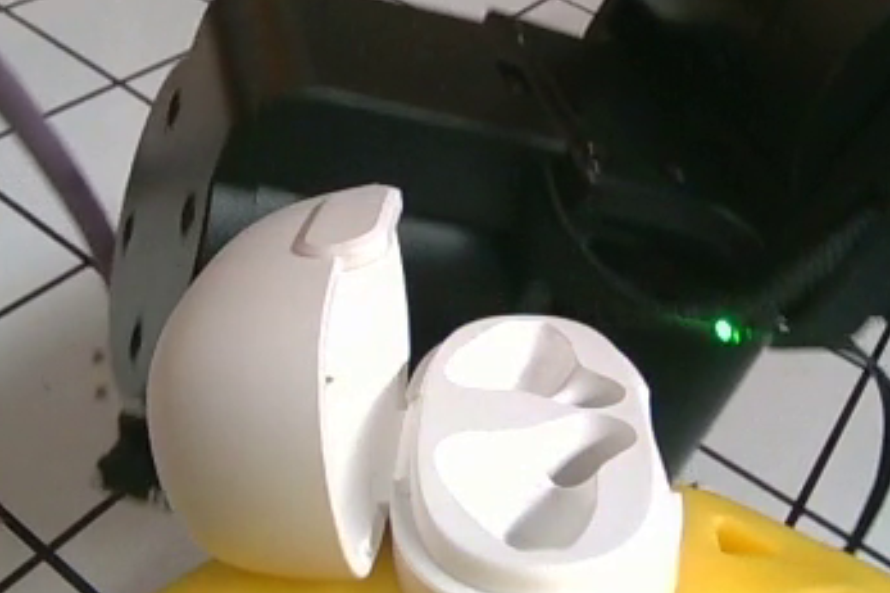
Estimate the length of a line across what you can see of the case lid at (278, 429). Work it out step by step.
Real span ≈ 2.8 cm
Endpoints: (278, 211), (278, 573)
Span in the image = 573 - 211 = 362 px
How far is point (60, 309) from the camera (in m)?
0.418
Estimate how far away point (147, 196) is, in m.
0.171
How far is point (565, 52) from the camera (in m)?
0.184
